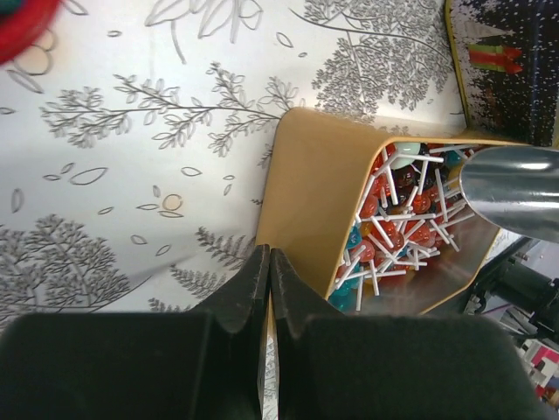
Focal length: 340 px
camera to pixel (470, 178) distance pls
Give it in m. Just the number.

0.203

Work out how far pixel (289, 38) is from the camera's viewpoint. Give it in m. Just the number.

0.133

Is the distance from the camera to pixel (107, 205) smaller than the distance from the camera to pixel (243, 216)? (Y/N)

Y

